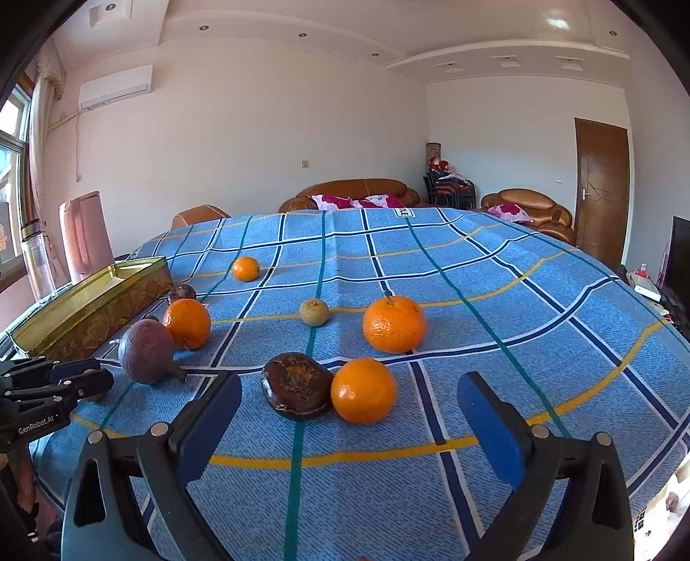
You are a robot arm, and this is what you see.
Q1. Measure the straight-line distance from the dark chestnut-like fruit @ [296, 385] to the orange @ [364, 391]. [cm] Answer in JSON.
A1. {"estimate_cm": 3.7}

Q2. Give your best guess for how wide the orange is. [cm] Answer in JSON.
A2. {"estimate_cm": 3.5}

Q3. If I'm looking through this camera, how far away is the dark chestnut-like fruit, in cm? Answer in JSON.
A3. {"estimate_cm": 13.5}

